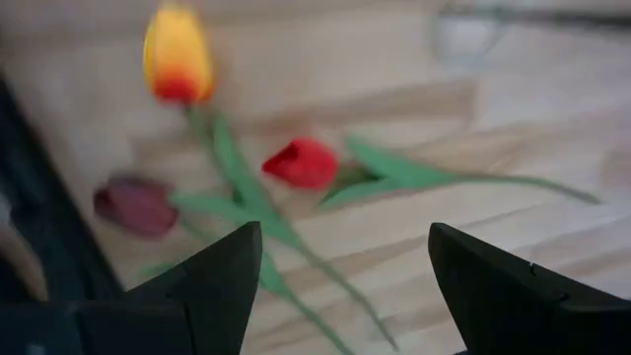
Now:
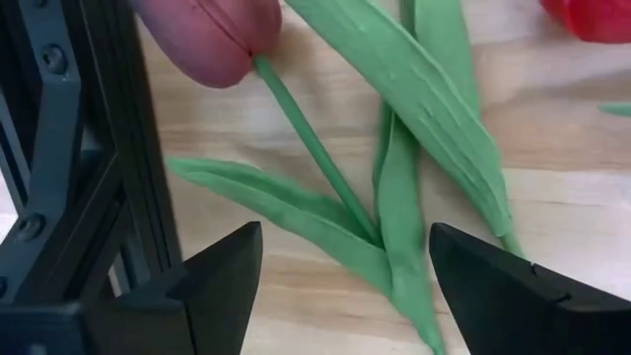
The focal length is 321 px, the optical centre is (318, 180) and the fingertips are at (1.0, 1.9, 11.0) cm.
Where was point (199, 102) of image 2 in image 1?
[131, 243]
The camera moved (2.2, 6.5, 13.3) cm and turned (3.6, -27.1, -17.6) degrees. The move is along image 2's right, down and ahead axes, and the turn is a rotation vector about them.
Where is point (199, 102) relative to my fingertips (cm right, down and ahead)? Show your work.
In image 1: (131, 243)
Lens distortion: small
Corrected for the turn = (131, 243) rotated by (-3.6, 27.1, 17.6) degrees = (286, 223)
Shift in y = 223 - 102 = 121 px
Pixels from centre = 223 - 180 = 43 px
Depth = (focal length * move down - pixels from centre * move ahead) / shift = (321 * 6.5 - 43 * 13.3) / 121 = (2086.5 - 571.9) / 121 = 1514.6 / 121 = 12.5 cm
Right of the camera = (x - centre x) * depth / focal length = (199 - 318) * 12.5 / 321 = -4.6 cm
Down from the camera = (y - centre y) * depth / focal length = (102 - 180) * 12.5 / 321 = -3.0 cm
Offset = (right, down, depth) - fingertips = (-4.6, -3.0, 12.5) - (1.0, 1.9, 11.0) = (-5.6, -4.9, 1.5) cm
If I closed now, would that point be between the fingertips? no
